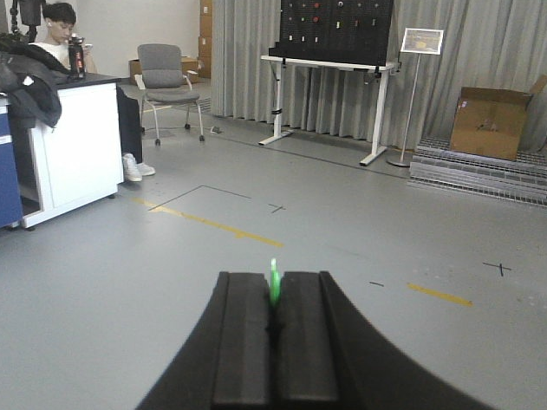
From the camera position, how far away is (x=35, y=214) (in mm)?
2398

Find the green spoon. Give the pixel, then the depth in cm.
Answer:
(274, 284), 11.3 cm

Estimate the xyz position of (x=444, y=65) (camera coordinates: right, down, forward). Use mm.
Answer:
(1559, -1278, 3900)

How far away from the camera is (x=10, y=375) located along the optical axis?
1451mm

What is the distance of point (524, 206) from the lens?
3104 millimetres

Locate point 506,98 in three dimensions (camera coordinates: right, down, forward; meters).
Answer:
(1.757, -0.806, 3.232)

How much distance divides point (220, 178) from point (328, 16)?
5.354ft

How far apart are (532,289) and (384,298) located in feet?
2.519

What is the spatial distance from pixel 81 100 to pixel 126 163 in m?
0.632

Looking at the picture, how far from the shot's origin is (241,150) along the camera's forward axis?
402.0 centimetres

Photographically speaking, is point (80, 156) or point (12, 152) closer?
point (12, 152)

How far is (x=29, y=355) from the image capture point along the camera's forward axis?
60.67 inches

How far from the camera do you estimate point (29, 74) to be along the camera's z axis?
2121 millimetres

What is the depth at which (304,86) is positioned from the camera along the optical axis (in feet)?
14.948

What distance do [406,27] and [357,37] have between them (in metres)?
0.699

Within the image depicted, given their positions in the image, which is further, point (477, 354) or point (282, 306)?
point (477, 354)

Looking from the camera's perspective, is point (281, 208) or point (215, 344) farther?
point (281, 208)

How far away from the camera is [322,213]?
279.7 cm
